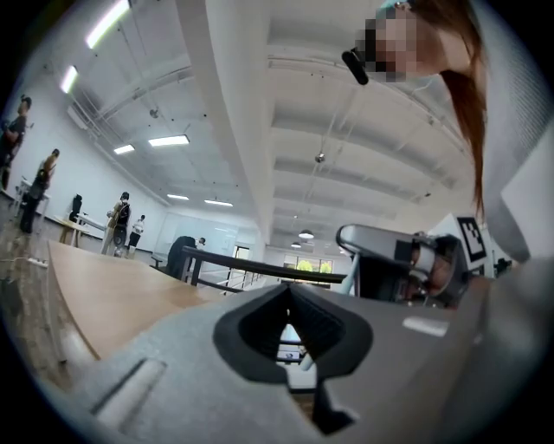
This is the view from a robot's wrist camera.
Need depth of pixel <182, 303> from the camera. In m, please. 0.471m
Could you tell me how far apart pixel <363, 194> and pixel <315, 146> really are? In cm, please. 250.4cm
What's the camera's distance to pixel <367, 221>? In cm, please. 514.6cm
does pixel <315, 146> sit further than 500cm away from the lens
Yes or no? no
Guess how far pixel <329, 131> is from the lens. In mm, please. 1654mm
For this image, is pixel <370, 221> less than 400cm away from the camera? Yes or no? no
